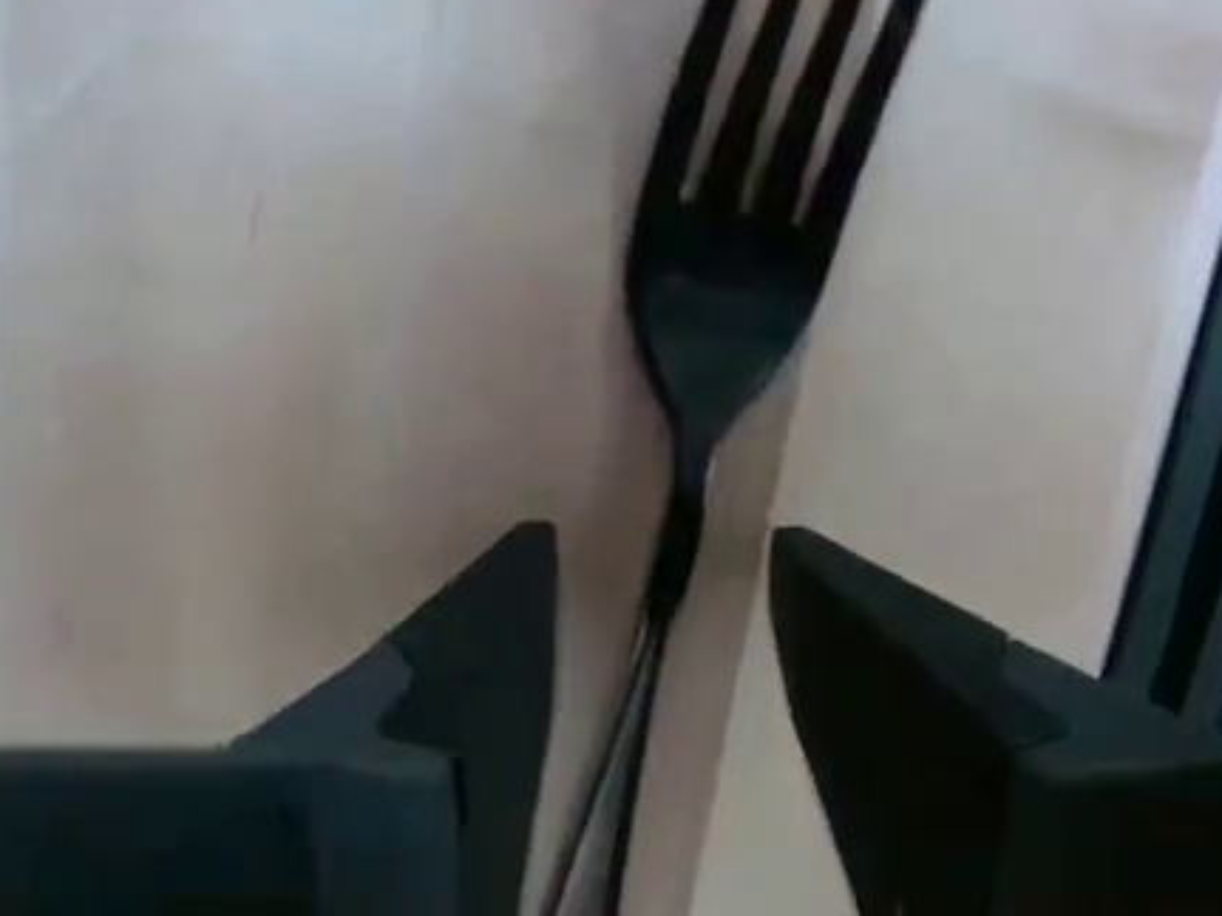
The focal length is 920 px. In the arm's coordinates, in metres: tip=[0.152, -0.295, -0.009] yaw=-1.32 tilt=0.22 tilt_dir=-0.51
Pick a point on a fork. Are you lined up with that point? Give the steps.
Fork: pixel (732, 248)
Where the gripper would land: (675, 573)
Gap right in the picture ≈ 0.001 m
Gap up in the picture ≈ 0.039 m
Picture right, in the arm's axes = (cos(yaw), sin(yaw)) = (cos(-1.32), sin(-1.32)) = (0.248, -0.969)
Picture up, in the arm's axes = (-sin(yaw), cos(yaw)) = (0.969, 0.248)
Move = gap right × picture right + gap up × picture up = 0.001 × (0.248, -0.969) + 0.039 × (0.969, 0.248) = (0.038, 0.009) m
New position = tip + move = (0.152, -0.295) + (0.038, 0.009) = (0.190, -0.286) m
Length of the move = √(0.038² + 0.009²) = 0.039 m
Lined up (within 0.02 m)? 0.039 ≥ 0.02, so no
